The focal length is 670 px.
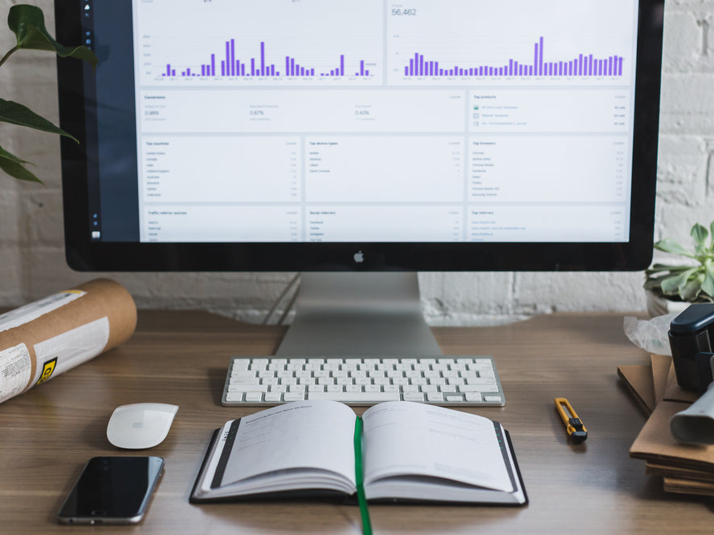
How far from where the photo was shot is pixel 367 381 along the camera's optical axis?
67 centimetres

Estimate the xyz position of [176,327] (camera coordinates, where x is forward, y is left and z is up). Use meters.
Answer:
(0.92, 0.25, -0.08)

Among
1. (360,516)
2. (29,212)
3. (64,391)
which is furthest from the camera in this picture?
(29,212)

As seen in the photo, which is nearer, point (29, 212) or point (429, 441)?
point (429, 441)

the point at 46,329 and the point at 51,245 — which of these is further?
the point at 51,245

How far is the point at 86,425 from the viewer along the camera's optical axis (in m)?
0.62

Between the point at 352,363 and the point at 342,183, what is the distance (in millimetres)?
213

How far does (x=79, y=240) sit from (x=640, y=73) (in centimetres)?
67

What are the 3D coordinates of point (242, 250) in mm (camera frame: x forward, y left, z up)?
(793, 136, 20)

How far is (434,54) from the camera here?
2.47 ft

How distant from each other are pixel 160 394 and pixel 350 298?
0.92ft

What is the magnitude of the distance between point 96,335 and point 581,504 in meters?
0.55

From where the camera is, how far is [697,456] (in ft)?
1.59

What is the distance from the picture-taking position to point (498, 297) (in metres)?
1.07

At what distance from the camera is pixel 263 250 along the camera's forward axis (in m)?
0.79

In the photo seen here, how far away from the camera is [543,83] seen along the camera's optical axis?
757mm

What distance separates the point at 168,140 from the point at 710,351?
60 centimetres

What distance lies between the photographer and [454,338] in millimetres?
862

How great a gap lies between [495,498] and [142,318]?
2.06 feet

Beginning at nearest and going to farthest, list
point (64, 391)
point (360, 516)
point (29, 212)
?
point (360, 516)
point (64, 391)
point (29, 212)

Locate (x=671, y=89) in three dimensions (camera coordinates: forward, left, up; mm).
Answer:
(984, -461, 261)

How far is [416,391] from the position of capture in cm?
65
